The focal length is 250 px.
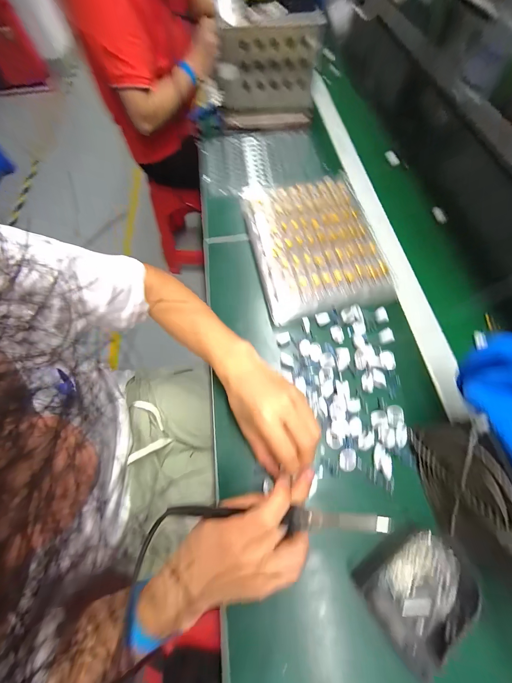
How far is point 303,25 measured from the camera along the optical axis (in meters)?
0.465

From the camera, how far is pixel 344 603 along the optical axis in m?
0.371

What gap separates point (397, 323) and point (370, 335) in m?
0.039

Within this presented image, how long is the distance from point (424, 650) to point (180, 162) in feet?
3.680

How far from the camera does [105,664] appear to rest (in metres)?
0.270

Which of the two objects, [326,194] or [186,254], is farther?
[186,254]

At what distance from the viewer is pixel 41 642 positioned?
0.914ft

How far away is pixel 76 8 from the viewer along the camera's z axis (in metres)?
0.503

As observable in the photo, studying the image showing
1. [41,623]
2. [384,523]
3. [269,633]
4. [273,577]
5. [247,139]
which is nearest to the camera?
[384,523]

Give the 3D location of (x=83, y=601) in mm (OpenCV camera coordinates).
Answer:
(-212, 320, 312)

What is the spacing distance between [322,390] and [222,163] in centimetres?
64.2

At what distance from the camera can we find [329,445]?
0.308 meters

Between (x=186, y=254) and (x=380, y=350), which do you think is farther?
(x=186, y=254)

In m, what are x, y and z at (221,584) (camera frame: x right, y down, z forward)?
(-0.031, 0.221, 0.231)

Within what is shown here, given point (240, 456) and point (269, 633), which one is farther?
point (269, 633)

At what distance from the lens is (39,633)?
285 millimetres

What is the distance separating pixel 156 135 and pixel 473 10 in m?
1.318

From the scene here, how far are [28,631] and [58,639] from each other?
1.41 inches

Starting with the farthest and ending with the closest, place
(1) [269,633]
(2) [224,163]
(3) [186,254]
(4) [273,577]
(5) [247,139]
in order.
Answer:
(3) [186,254]
(2) [224,163]
(5) [247,139]
(1) [269,633]
(4) [273,577]

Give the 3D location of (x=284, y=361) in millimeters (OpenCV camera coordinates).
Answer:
(38, 27, 345)

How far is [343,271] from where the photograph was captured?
0.381 metres

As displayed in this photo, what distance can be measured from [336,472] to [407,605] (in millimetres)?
122

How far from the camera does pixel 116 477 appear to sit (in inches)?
16.29
